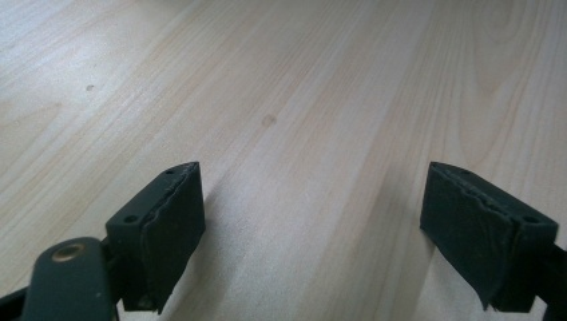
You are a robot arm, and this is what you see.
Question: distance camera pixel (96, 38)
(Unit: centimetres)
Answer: 15.0 cm

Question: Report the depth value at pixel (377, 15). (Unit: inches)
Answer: 6.4 in

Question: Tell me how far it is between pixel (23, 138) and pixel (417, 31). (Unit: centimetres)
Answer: 19.4 cm

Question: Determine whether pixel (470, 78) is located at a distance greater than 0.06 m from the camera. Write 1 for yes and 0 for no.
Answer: 1

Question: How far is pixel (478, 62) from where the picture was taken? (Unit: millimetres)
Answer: 144 mm

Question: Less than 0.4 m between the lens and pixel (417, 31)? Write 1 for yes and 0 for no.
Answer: 1

